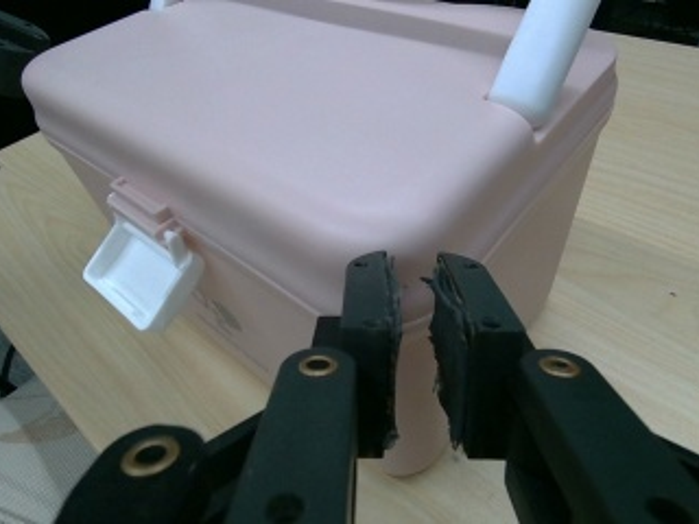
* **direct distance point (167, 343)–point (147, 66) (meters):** 0.163
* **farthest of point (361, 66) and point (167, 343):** point (167, 343)
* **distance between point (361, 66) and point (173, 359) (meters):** 0.198
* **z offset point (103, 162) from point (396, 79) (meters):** 0.032
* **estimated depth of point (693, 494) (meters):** 0.046
